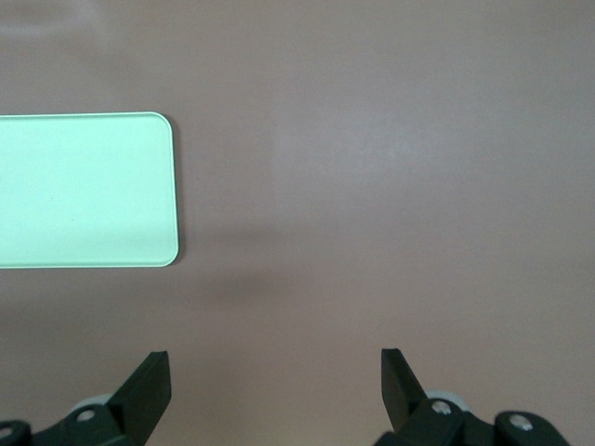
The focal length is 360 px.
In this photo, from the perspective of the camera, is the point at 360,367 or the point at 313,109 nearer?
the point at 313,109

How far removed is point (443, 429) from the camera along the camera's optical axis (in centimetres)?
9.4

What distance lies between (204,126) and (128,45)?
0.184 m

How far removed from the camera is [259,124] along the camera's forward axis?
60.8cm

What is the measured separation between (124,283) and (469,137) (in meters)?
0.659

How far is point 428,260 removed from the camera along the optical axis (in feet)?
2.065

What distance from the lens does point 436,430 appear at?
0.310ft

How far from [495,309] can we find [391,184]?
29.4 centimetres

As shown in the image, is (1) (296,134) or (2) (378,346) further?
(2) (378,346)

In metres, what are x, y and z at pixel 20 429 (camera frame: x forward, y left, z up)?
(0.096, 0.075, -0.055)

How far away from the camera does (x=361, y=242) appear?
629 mm

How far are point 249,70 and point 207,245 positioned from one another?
0.308 meters

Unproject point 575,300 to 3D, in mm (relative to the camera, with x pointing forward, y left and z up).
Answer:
(631, -489, -135)

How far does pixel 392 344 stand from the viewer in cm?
65.1

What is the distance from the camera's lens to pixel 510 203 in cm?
61.2

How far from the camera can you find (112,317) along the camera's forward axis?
0.661 m

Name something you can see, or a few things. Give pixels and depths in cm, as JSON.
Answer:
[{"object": "tray", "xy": [84, 190], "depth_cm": 62.6}]
